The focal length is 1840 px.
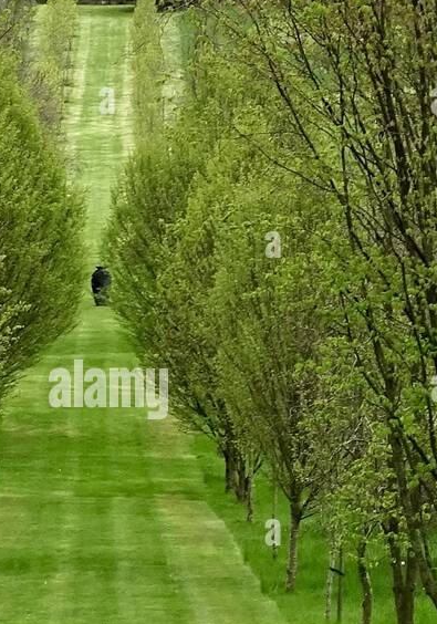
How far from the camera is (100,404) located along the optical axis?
234ft

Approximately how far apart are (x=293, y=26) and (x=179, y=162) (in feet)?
112

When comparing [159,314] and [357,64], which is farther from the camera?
[159,314]

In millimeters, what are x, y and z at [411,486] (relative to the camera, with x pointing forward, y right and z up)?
(22836, 2373, -2150)

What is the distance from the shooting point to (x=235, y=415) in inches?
1453

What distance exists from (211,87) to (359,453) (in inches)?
1001

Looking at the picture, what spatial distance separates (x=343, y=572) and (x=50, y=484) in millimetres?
23328

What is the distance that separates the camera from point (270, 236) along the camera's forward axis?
30.6 metres

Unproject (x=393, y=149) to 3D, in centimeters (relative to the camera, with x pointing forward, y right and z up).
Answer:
(2135, 198, 184)

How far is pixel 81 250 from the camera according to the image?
190 feet

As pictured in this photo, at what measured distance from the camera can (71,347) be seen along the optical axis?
7835 centimetres

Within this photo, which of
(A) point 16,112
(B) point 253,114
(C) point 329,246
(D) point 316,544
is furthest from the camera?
(A) point 16,112

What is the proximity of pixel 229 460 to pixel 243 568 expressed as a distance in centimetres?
1050

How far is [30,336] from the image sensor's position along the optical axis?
50.7 meters

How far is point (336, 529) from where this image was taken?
27619 millimetres

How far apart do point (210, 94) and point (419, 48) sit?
3351 cm

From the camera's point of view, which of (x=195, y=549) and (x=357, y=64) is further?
(x=195, y=549)

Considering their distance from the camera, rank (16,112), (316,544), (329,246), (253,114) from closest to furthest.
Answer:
(329,246), (253,114), (316,544), (16,112)

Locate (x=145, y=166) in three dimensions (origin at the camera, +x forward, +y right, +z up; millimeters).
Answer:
(57169, -2255, 4465)

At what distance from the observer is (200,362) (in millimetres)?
46111

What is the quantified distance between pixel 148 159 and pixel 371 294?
123 feet

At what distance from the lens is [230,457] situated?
50.2m
